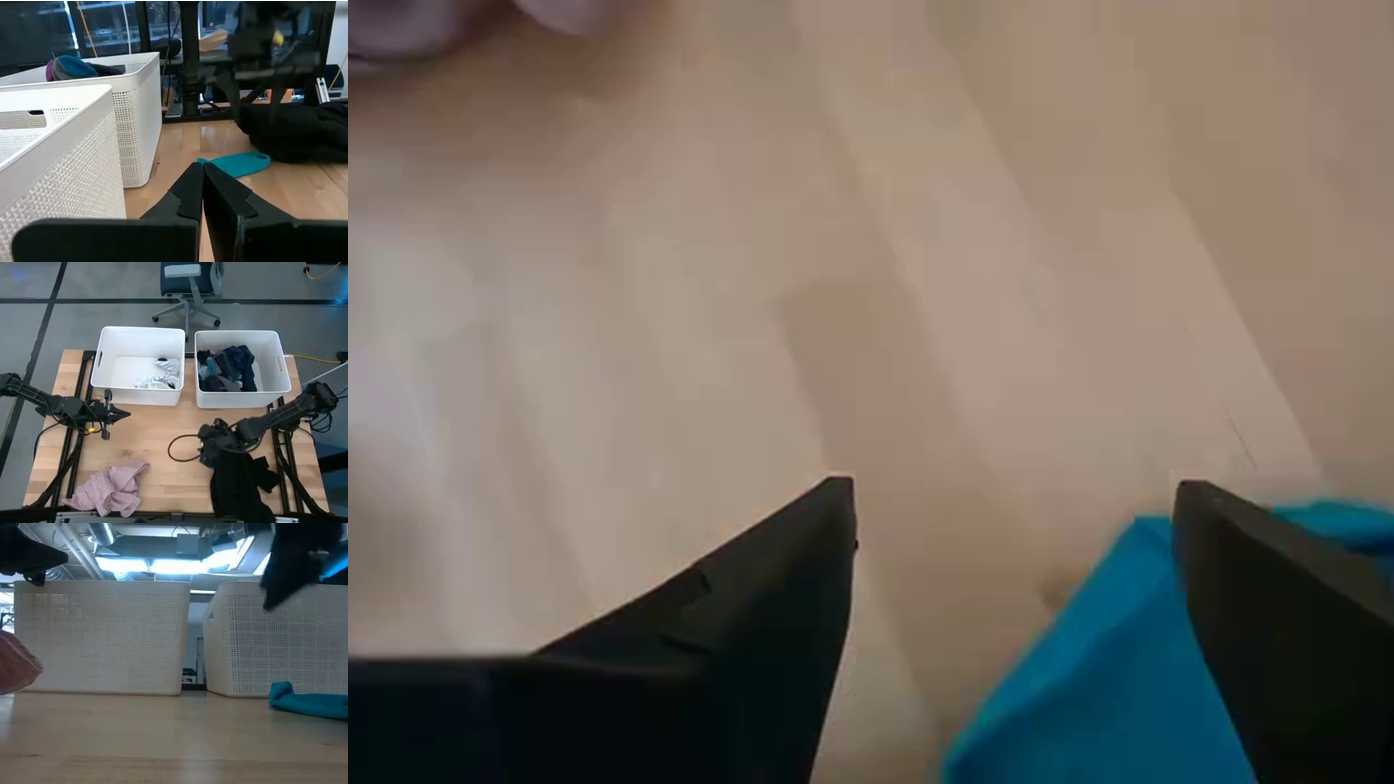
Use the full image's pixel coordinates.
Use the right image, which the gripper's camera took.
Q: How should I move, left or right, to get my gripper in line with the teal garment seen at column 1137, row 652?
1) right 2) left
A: 1)
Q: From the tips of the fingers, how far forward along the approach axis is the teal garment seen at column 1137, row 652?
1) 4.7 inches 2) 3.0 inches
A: 2)
